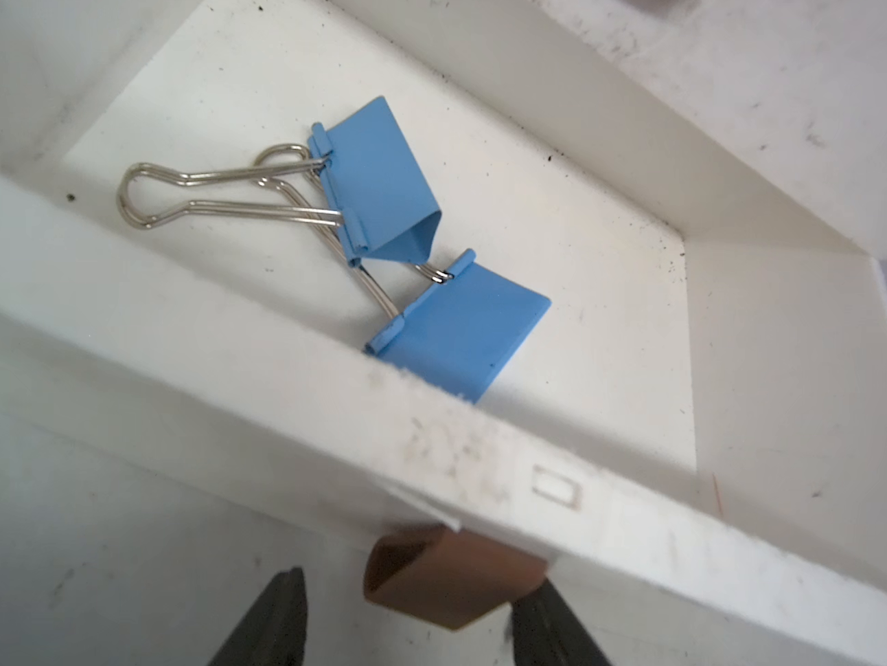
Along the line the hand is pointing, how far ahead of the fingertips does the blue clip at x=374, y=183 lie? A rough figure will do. About 8 cm, forward only.
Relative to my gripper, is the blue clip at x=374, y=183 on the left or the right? Going by the photo, left.
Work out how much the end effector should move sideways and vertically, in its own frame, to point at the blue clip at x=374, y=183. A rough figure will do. Shift 1 cm to the left and 6 cm up.
